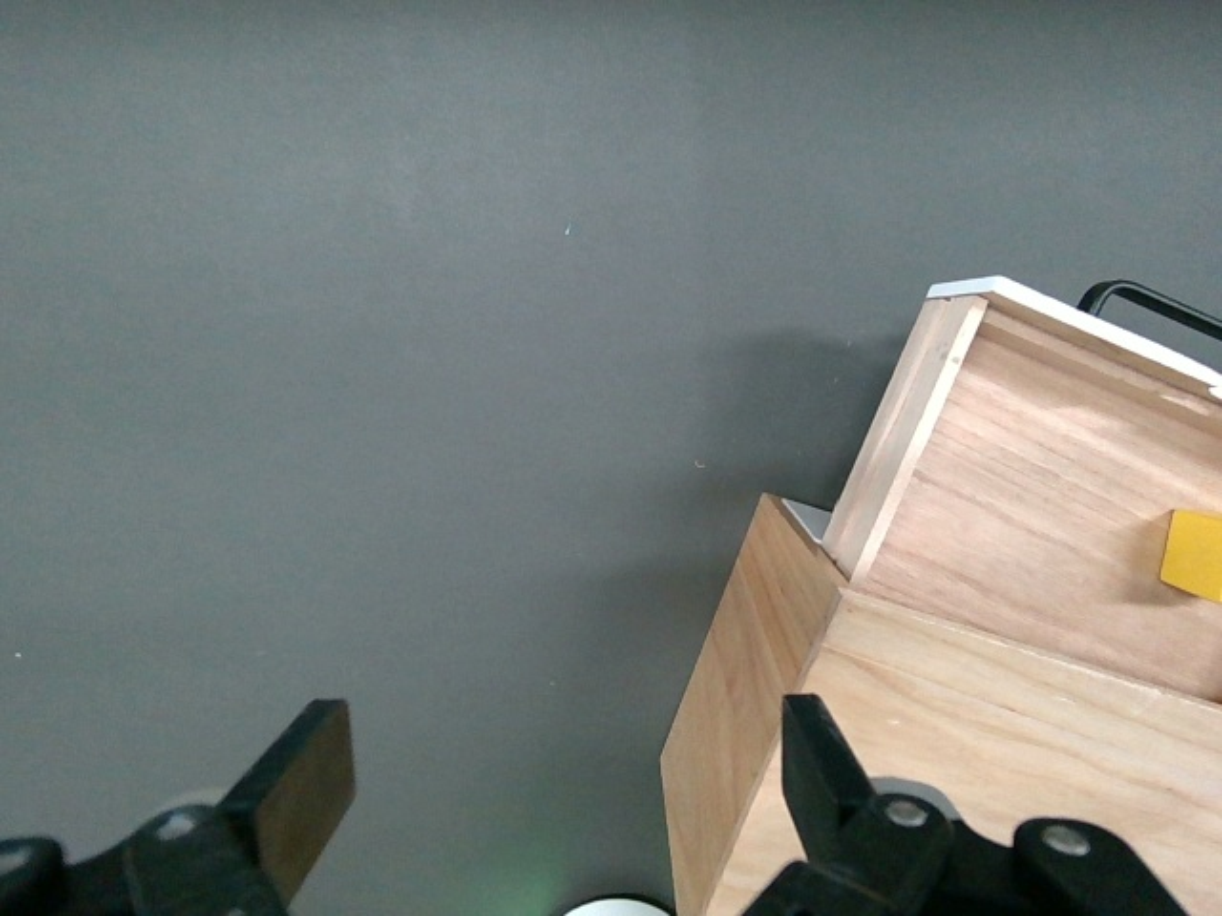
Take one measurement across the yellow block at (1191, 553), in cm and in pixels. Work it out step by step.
Real size ≈ 5.0 cm
Edges: (1191, 512), (1191, 592)
Size in the image = 592 - 512 = 80 px
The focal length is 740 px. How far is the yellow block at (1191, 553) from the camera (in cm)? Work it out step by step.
Depth = focal length * real size / size in the image = 740 * 5.0 / 80 = 46.2 cm
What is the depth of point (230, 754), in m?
0.653
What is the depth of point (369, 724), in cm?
64.6
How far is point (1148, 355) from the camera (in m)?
0.390
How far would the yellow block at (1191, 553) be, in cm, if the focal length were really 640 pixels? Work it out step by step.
Depth = focal length * real size / size in the image = 640 * 5.0 / 80 = 40.0 cm
